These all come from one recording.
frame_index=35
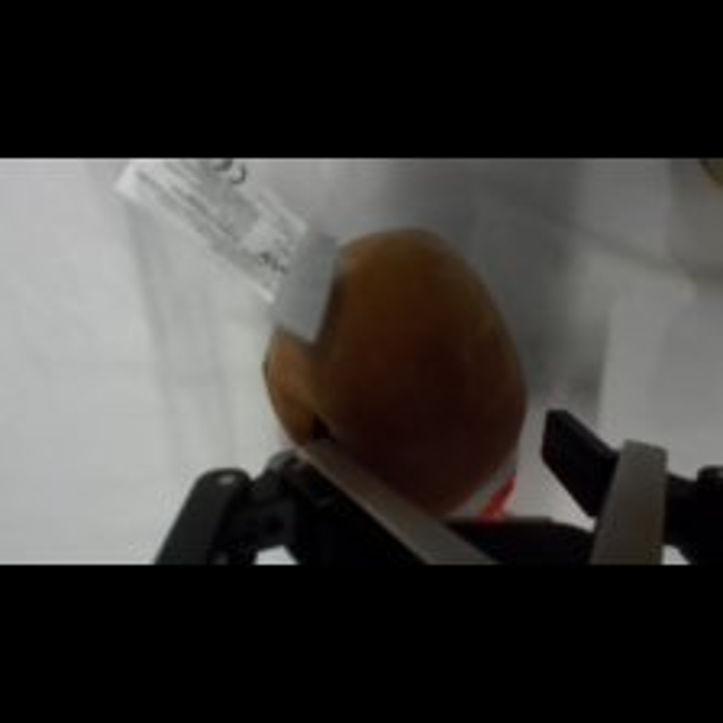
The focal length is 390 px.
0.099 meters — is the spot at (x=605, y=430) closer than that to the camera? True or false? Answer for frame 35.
false
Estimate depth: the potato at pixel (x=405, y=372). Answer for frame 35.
approx. 0.12 meters
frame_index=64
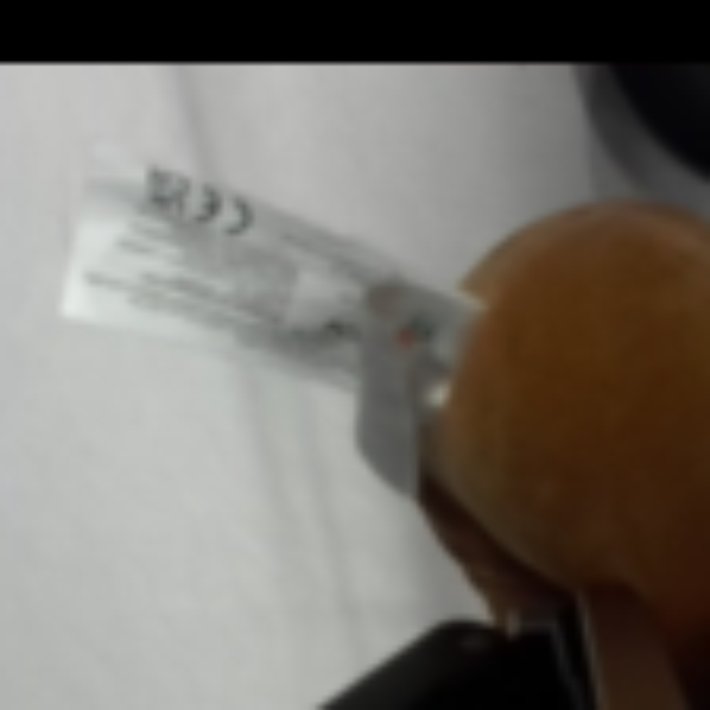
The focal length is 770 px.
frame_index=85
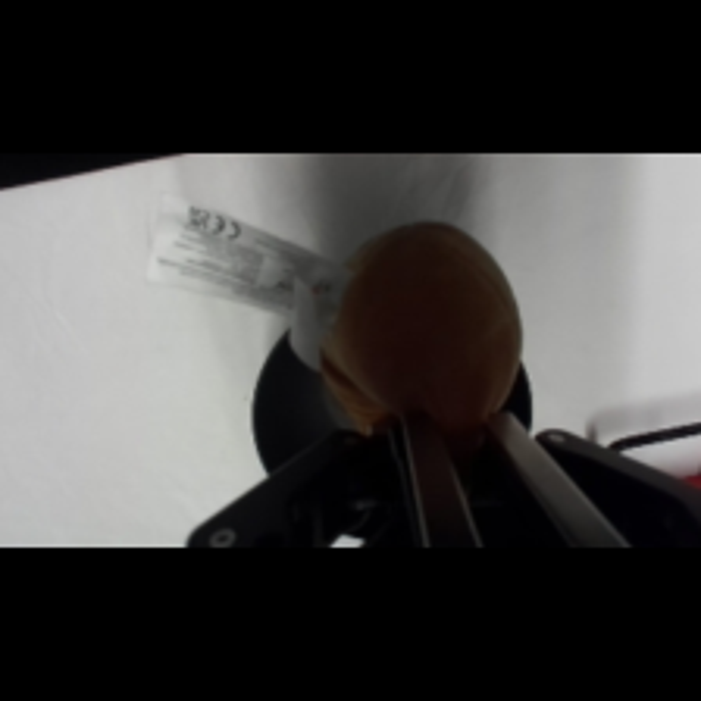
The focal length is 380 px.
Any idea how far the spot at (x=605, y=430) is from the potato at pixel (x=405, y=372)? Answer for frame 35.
approx. 0.13 meters
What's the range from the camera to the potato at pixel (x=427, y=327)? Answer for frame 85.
approx. 0.12 meters
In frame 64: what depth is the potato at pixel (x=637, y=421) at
approx. 0.12 meters
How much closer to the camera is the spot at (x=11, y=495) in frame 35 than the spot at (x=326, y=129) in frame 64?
0.13 meters
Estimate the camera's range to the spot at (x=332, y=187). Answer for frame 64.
approx. 0.36 meters
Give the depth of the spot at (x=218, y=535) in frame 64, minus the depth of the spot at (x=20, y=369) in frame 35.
0.17 meters
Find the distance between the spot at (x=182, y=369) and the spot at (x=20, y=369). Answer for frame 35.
approx. 0.09 meters
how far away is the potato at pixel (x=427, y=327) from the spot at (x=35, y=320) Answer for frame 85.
approx. 0.31 meters
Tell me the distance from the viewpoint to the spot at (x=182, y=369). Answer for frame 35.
approx. 0.20 meters
